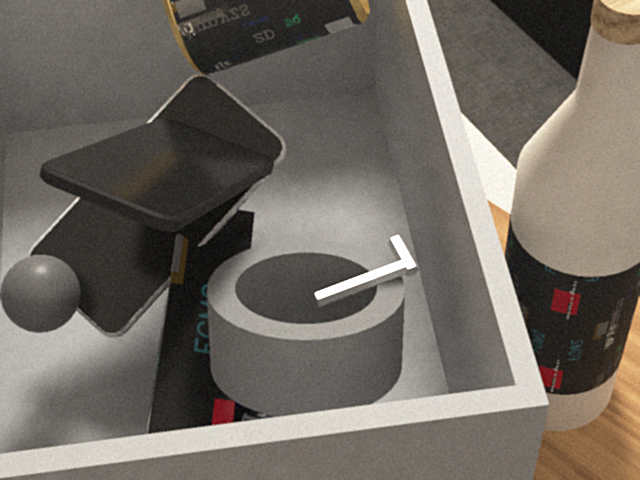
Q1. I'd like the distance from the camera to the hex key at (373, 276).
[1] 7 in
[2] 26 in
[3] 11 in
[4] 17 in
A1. 2

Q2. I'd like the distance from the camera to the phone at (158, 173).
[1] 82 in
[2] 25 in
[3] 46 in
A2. 2

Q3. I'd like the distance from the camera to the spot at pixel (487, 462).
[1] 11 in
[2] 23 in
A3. 2

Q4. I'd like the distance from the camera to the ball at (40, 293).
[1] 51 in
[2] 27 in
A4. 2

